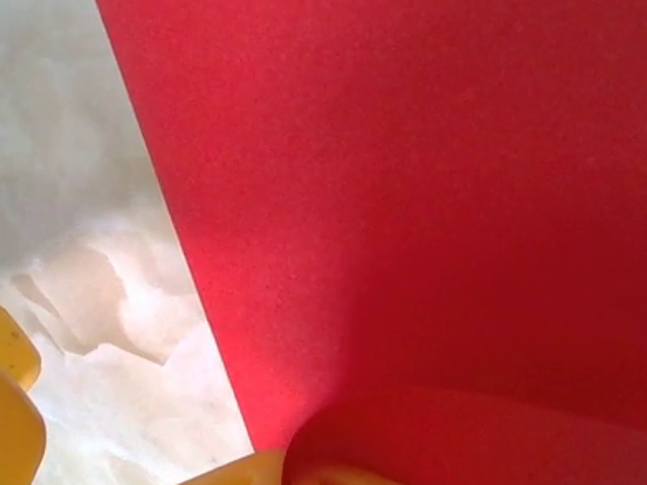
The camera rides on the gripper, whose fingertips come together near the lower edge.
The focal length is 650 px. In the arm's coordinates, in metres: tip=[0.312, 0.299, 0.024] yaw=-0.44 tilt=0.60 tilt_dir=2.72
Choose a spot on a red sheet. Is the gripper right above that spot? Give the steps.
Red sheet: at (472, 88)
Going straight down, the gripper lands at: (327, 440)
Gap right in the picture: about 0.016 m
Gap up in the picture: about 0.056 m
Picture right, in the arm's axes = (cos(yaw), sin(yaw)) = (cos(-0.44), sin(-0.44)) = (0.905, -0.426)
Picture up, in the arm's axes = (-sin(yaw), cos(yaw)) = (0.426, 0.905)
Move = gap right * picture right + gap up * picture up = 0.016 * (0.905, -0.426) + 0.056 * (0.426, 0.905) = (0.038, 0.044) m
Goal = tip + move = (0.312, 0.299) + (0.038, 0.044) = (0.350, 0.343) m
Length of the move = sqrt(0.038^2 + 0.044^2) = 0.058 m
Lined up (within 0.02 m)? 0.058 >= 0.02, so no
